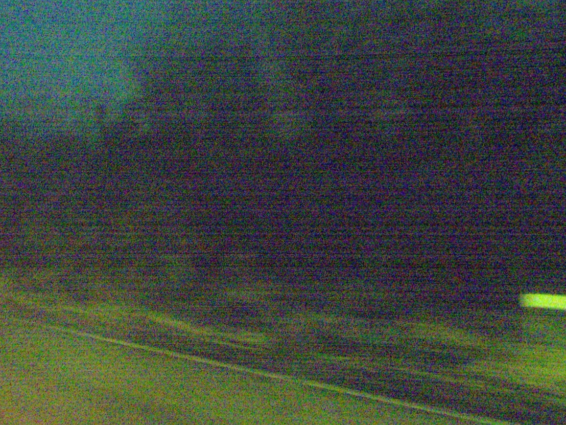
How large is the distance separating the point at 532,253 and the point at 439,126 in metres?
4.05

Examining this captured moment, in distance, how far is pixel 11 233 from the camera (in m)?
20.4

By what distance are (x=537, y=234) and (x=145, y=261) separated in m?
9.58

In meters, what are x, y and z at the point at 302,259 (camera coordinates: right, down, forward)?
(0.40, 0.98, 11.28)

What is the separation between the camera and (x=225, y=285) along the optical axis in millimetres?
11979

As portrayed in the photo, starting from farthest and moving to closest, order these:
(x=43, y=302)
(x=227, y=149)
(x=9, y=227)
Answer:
(x=9, y=227)
(x=227, y=149)
(x=43, y=302)

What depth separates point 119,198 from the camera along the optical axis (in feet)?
52.4

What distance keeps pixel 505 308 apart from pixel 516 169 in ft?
7.73

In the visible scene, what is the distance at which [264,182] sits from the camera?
15.3 m

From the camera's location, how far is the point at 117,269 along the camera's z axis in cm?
1463

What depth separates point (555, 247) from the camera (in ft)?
29.3

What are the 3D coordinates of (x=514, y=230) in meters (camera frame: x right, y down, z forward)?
(3.59, 0.28, 8.72)

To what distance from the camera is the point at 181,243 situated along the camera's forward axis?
1333cm

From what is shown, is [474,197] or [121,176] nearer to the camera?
[474,197]

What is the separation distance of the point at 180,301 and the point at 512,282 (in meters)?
6.76

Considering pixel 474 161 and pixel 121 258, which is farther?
pixel 121 258

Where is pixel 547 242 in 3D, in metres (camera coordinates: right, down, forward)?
(4.02, 0.46, 8.59)

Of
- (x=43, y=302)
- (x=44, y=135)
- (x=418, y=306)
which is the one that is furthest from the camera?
(x=44, y=135)

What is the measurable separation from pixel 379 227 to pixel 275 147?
12.3 feet

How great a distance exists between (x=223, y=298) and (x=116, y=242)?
6312 mm

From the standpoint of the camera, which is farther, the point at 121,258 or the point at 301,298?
the point at 121,258

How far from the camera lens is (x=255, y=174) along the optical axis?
13.7 meters

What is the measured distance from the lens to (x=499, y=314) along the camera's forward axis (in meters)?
8.48
